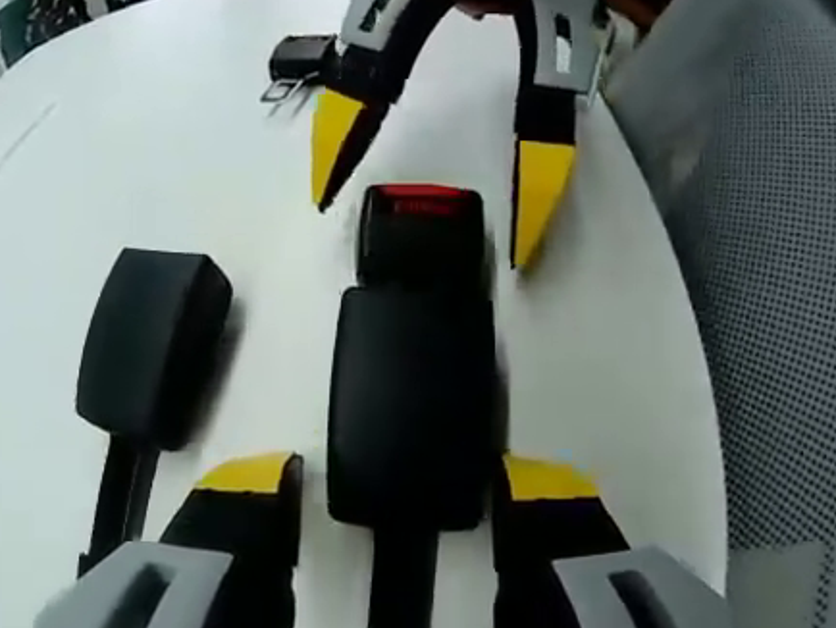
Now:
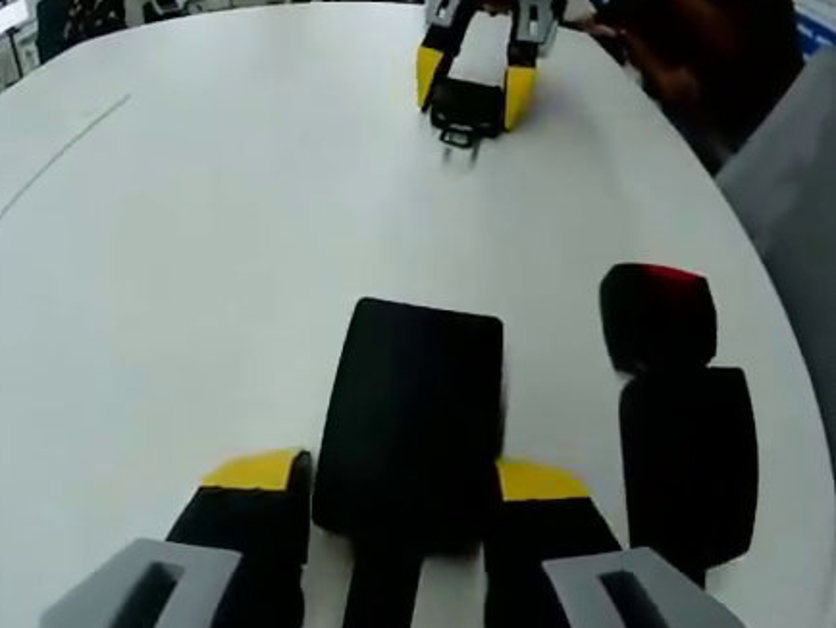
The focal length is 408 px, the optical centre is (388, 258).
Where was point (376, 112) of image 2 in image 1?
[232, 71]
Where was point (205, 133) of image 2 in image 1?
[95, 119]
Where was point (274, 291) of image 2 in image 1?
[105, 239]
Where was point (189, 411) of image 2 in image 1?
[42, 336]
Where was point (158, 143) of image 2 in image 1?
[62, 134]
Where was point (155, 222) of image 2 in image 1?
[46, 200]
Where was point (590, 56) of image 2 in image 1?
out of view
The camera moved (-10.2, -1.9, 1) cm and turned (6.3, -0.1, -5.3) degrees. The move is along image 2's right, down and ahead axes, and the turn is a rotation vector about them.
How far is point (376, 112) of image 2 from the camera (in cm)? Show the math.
In image 1: (232, 71)
Lens distortion: too large to triangulate
Depth by eye ~ 29.0 cm
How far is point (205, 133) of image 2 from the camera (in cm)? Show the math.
In image 1: (95, 119)
Lens distortion: too large to triangulate
Depth by eye ~ 26.9 cm
